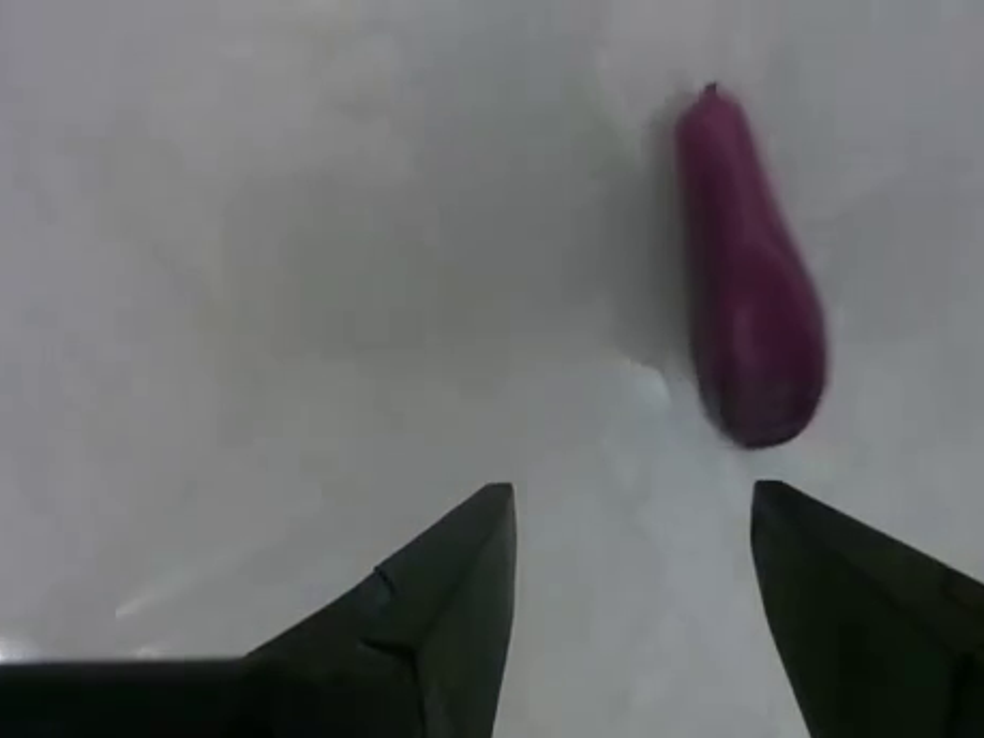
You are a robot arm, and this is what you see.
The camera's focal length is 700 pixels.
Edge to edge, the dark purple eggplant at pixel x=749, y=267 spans 0.020 m.
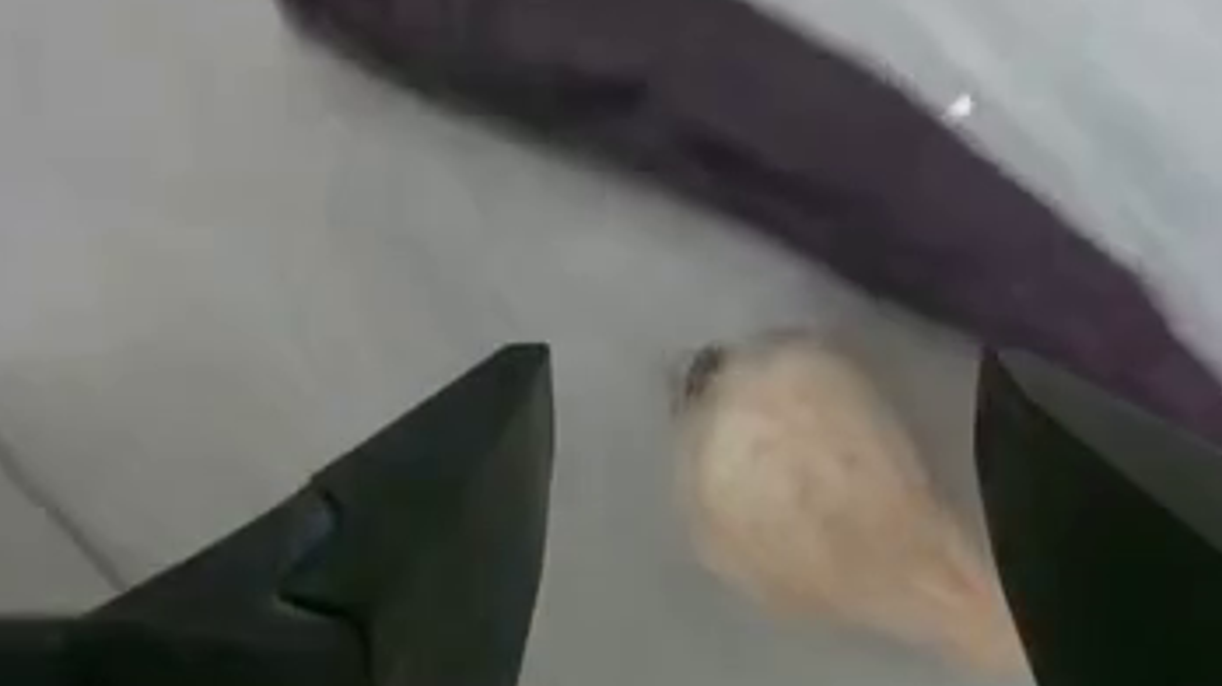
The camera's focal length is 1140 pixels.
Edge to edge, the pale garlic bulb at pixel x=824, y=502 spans 0.031 m.
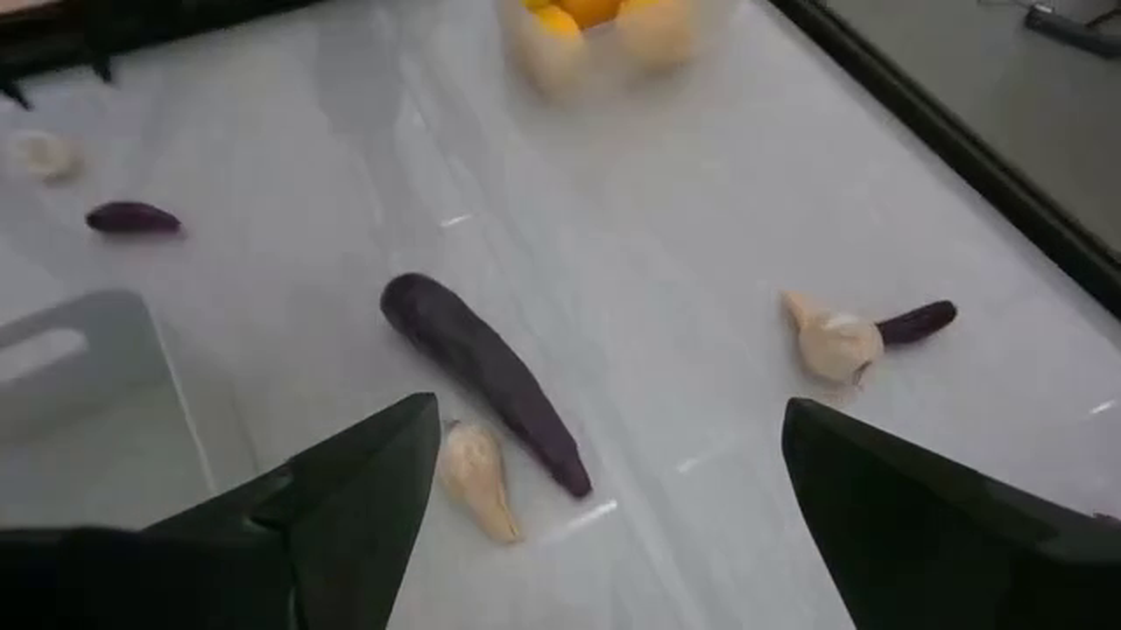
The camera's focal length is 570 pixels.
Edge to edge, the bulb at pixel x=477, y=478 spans 0.030 m.
